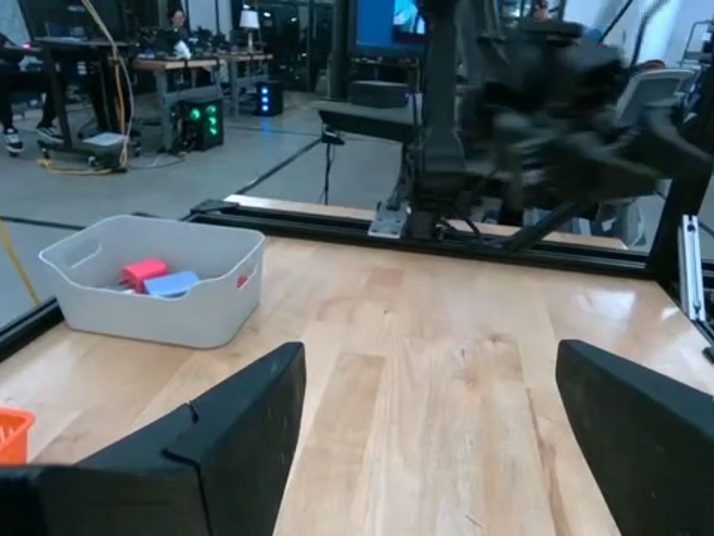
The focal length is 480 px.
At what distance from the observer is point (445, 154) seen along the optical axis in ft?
2.24

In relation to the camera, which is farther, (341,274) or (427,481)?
(341,274)

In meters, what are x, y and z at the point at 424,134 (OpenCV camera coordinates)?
(0.097, -0.189, 0.681)

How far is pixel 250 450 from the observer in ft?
0.25

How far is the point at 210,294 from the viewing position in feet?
1.53

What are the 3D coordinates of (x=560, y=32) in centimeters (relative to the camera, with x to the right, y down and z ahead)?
(17.4, -20.2, 40.3)

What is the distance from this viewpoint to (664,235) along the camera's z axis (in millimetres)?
673

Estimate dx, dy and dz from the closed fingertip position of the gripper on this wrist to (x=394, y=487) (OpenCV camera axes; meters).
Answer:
(0.012, 0.140, 0.239)

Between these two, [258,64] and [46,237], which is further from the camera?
[258,64]

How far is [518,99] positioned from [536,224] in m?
0.31

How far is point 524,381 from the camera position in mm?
466

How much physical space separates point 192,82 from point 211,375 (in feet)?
16.85

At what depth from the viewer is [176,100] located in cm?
470.6

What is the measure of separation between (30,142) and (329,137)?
4519 mm

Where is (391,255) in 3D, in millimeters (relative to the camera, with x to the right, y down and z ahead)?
(54, -19, 735)

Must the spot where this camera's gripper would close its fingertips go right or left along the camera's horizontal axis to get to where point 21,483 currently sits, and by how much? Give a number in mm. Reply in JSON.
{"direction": "left", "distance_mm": 41}

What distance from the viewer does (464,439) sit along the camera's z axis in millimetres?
393

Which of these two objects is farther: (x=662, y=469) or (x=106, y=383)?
(x=106, y=383)

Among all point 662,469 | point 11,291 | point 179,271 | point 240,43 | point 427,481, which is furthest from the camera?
point 240,43

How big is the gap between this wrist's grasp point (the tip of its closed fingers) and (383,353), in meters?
0.40

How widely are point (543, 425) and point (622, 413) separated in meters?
0.37

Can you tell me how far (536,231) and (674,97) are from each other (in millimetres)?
1226

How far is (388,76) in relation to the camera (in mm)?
1203

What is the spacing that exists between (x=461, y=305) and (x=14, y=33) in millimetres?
4900

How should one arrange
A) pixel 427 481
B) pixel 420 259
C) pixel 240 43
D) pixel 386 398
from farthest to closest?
pixel 240 43 > pixel 420 259 > pixel 386 398 > pixel 427 481

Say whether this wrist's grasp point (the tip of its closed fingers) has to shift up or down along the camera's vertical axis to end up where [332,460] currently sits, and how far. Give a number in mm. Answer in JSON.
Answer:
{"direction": "down", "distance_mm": 128}

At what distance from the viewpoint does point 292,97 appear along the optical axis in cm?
564.2
